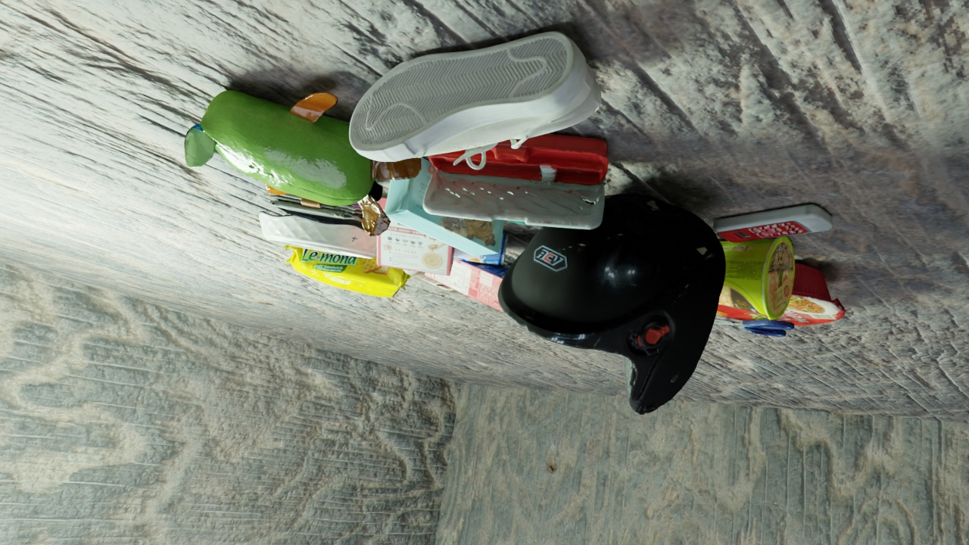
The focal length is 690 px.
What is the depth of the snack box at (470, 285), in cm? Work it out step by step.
Edges: (424, 275), (499, 288)
Actual size ~ 12.1 cm
Apparent size = sqrt((499 - 424)**2 + (288 - 275)**2) = 76 px
Distance = focal length * actual size / apparent size = 690 * 12.1 / 76 = 109.9 cm
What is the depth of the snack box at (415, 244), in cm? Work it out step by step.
Edges: (376, 241), (452, 256)
Actual size ~ 11.4 cm
Apparent size = sqrt((452 - 376)**2 + (256 - 241)**2) = 77 px
Distance = focal length * actual size / apparent size = 690 * 11.4 / 77 = 102.2 cm
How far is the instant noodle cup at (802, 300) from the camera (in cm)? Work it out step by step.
Edges: (720, 300), (845, 310)
Actual size ~ 19.1 cm
Apparent size = sqrt((845 - 720)**2 + (310 - 300)**2) = 125 px
Distance = focal length * actual size / apparent size = 690 * 19.1 / 125 = 105.4 cm
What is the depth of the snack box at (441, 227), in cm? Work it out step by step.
Edges: (391, 180), (484, 257)
Actual size ~ 15.8 cm
Apparent size = sqrt((484 - 391)**2 + (257 - 180)**2) = 121 px
Distance = focal length * actual size / apparent size = 690 * 15.8 / 121 = 90.1 cm
